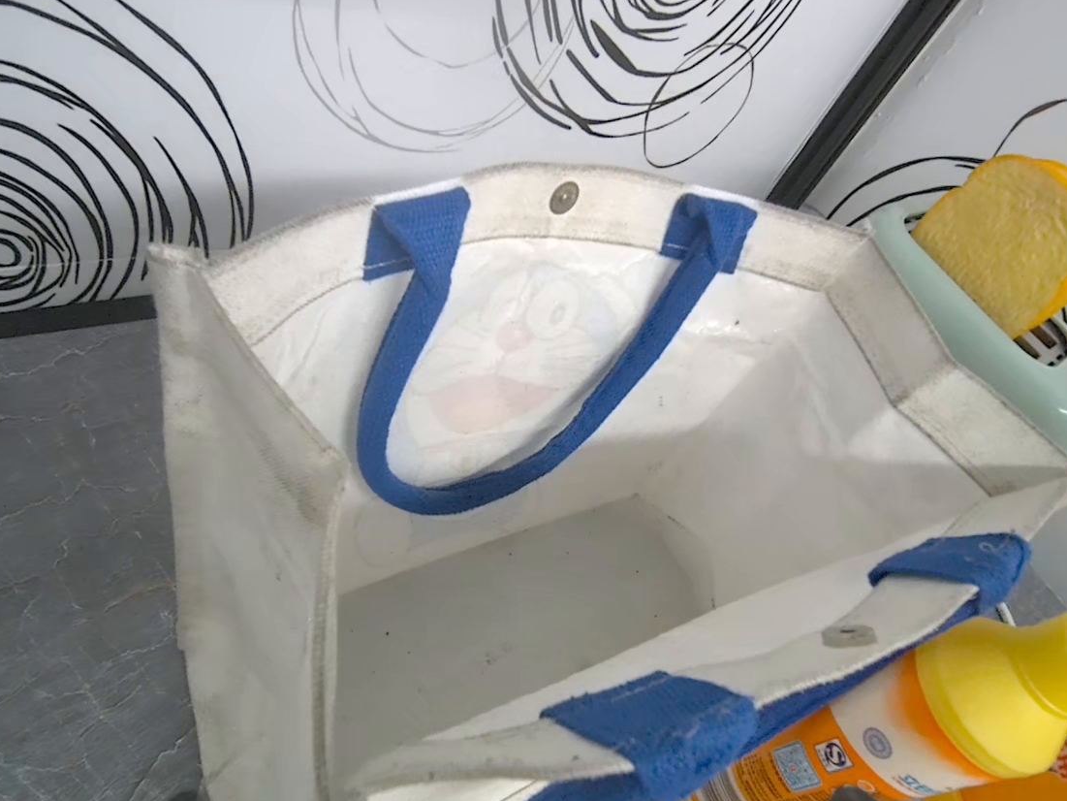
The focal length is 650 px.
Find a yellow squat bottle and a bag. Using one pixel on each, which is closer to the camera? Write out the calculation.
Yellow squat bottle: at (964, 715), depth: about 22.8 cm
Bag: at (577, 420), depth: about 36.6 cm
Depths: 22.8 < 36.6
Closer to the camera: yellow squat bottle
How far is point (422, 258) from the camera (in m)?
0.218
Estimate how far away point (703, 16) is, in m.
0.526
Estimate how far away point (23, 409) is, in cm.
36.5
